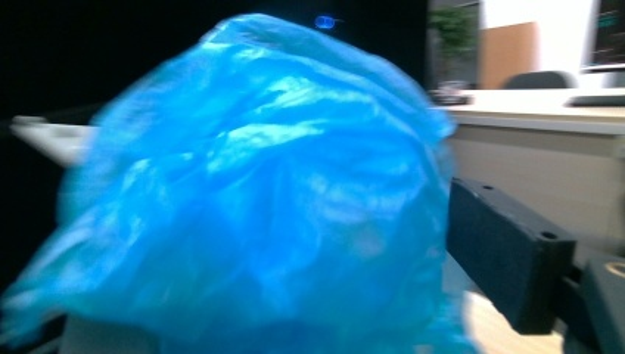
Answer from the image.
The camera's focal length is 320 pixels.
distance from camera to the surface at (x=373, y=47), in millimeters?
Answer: 1441 mm
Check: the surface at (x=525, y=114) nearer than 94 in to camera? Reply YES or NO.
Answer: YES
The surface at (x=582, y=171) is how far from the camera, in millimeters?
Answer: 1306 mm
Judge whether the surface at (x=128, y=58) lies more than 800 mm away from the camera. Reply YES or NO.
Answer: YES
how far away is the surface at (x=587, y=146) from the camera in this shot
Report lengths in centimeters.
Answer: 126.7 cm
